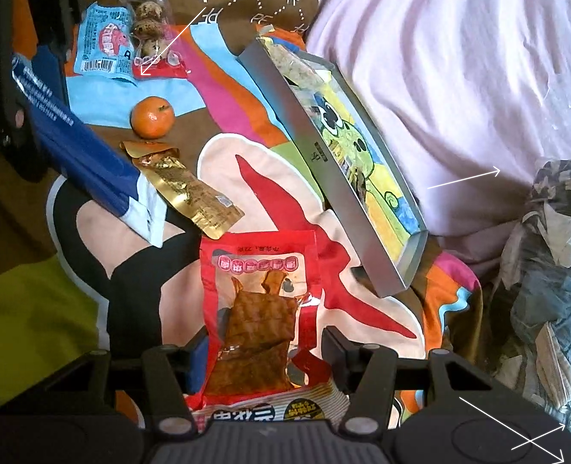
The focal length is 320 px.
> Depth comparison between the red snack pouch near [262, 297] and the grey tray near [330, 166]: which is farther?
The grey tray.
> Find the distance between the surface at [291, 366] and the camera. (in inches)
4.8 inches.
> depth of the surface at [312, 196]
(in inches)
13.4 inches.
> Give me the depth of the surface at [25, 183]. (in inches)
4.7 inches.
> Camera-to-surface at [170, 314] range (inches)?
7.1 inches.
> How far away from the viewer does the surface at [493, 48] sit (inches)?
17.4 inches.
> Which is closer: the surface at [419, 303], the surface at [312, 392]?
The surface at [312, 392].
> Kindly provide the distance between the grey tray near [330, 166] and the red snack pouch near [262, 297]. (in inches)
8.5 inches.
